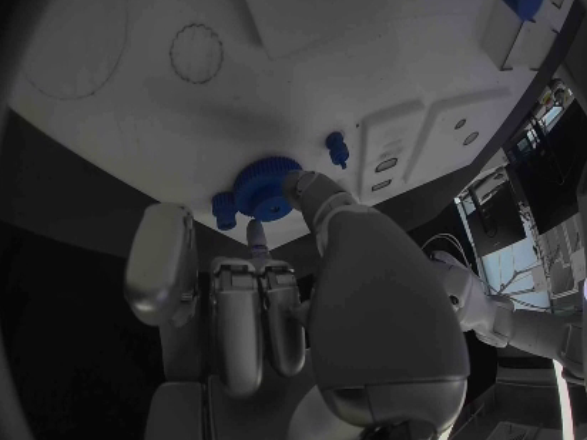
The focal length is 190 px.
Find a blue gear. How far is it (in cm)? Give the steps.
Pixel: (260, 194)
Endpoints: (257, 218), (272, 156)
Size in pixels = sqrt((272 - 257)**2 + (218 - 156)**2) = 64 px
Real size ~ 4.5 cm
Distance = focal length * real size / size in pixels = 190 * 4.5 / 64 = 13.4 cm
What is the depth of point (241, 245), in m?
0.255
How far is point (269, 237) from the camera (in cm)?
25.7
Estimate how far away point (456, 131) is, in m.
0.148
